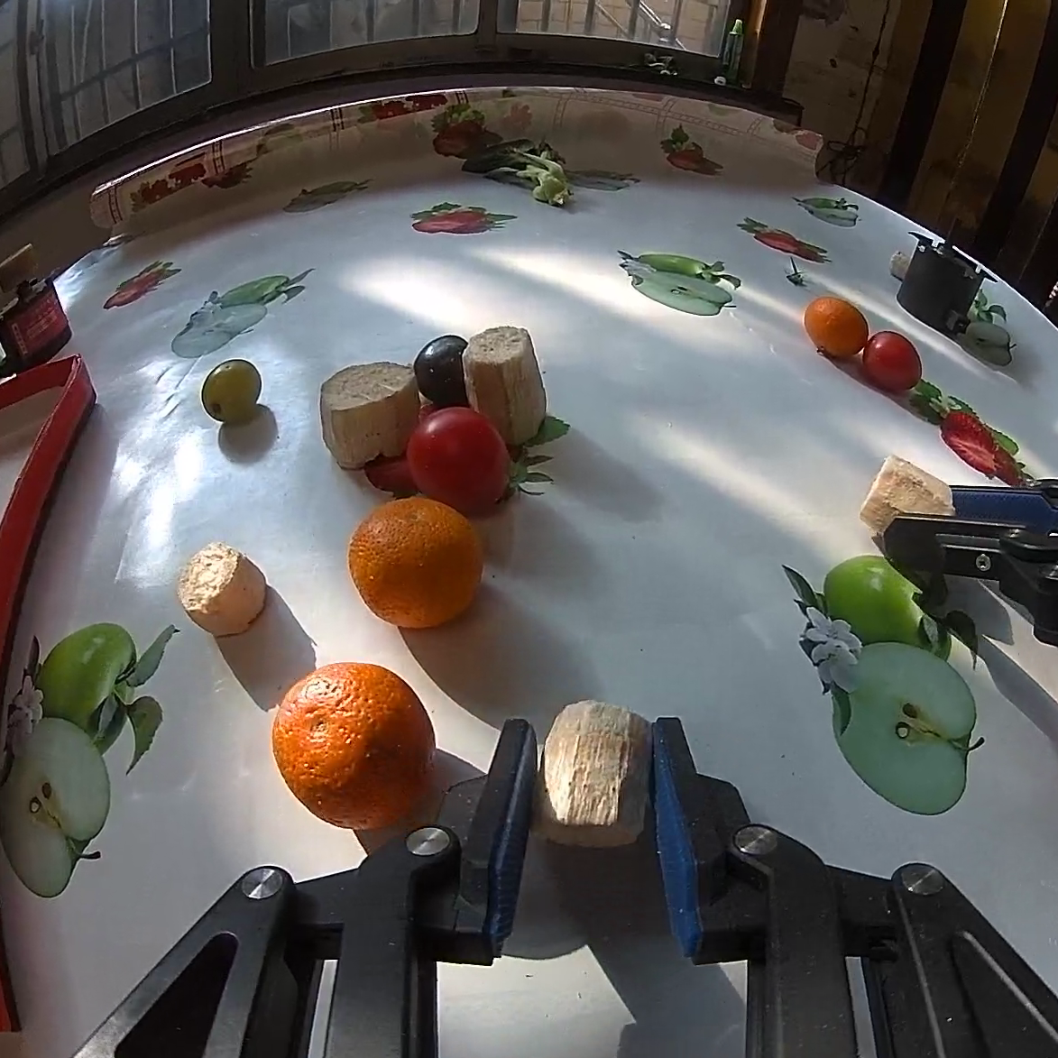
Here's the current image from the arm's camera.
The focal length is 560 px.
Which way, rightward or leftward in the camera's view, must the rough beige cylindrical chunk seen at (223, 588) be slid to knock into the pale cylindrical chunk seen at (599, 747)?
Rightward.

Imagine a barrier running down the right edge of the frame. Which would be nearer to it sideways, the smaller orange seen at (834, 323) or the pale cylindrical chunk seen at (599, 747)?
The smaller orange.

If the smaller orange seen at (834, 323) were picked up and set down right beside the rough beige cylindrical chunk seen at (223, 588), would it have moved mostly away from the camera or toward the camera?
Toward the camera.

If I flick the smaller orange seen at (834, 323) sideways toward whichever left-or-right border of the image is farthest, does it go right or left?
Left.

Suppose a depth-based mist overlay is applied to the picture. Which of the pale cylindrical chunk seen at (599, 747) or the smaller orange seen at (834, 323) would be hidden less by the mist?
The pale cylindrical chunk.

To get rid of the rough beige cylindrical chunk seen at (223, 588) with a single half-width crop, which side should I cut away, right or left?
Left.

